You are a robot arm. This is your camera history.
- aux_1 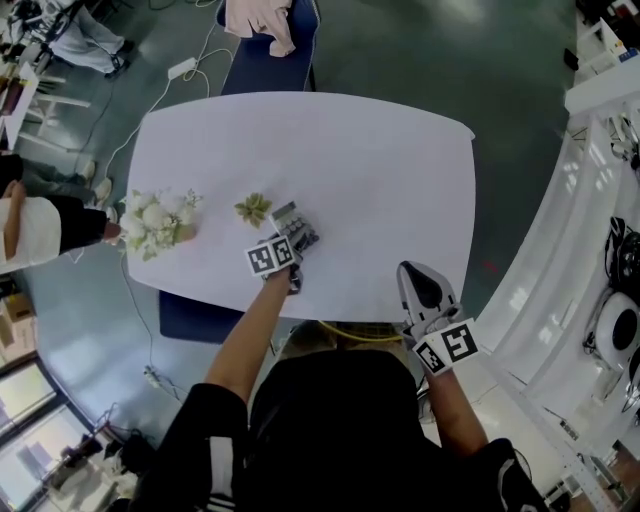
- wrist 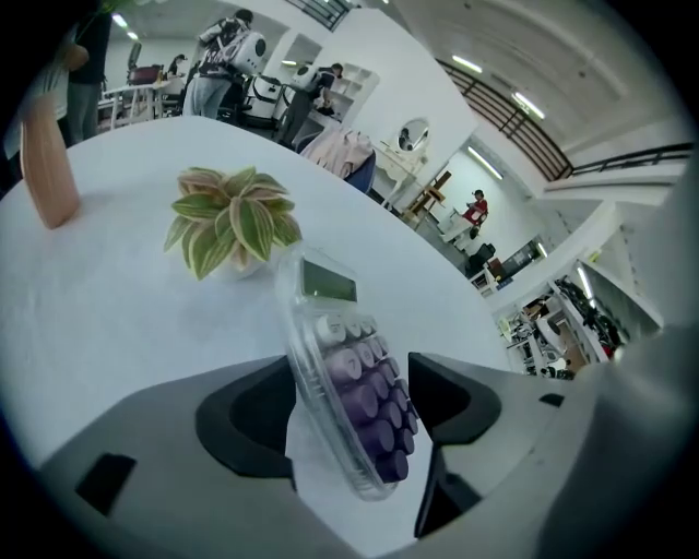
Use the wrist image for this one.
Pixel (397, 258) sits 28.4 cm from the camera.
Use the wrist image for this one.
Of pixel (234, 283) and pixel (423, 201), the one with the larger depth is pixel (423, 201).
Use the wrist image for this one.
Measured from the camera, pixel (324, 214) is 24.2 cm away.
